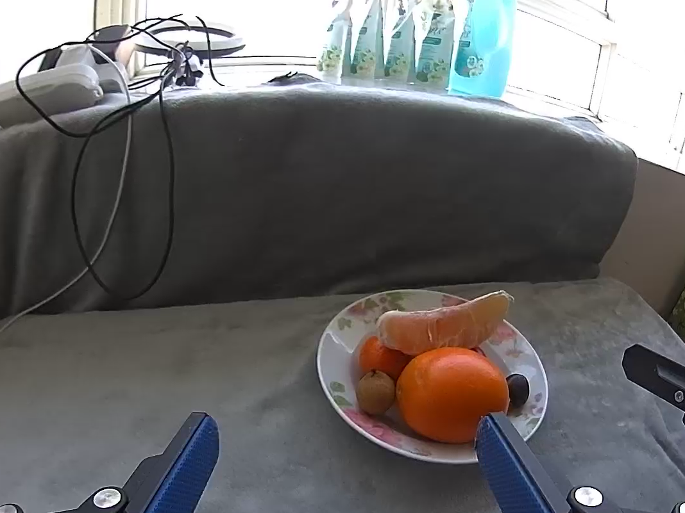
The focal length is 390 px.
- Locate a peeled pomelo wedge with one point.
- 446,321
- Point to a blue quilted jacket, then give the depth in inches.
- This photo doesn't show any blue quilted jacket.
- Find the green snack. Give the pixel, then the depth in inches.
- I can't answer that: there isn't a green snack in the photo.
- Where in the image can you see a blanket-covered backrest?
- 292,193
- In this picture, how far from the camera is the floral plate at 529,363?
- around 12 inches
